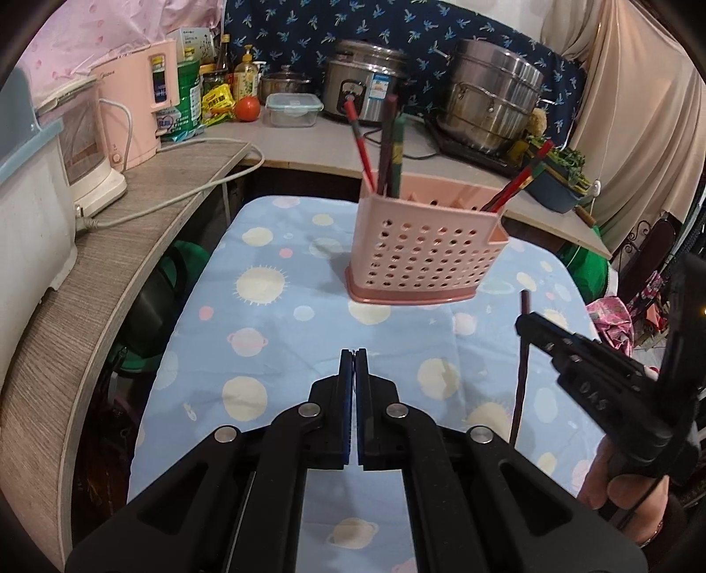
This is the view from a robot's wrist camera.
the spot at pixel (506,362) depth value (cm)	30.0
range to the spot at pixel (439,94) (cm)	85.6
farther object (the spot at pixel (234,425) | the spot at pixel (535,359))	spot at pixel (535,359)
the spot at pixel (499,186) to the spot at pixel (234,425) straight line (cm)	76.1
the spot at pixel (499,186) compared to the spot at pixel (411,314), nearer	spot at pixel (411,314)
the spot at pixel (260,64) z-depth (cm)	70.3
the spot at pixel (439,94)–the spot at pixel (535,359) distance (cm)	103.7
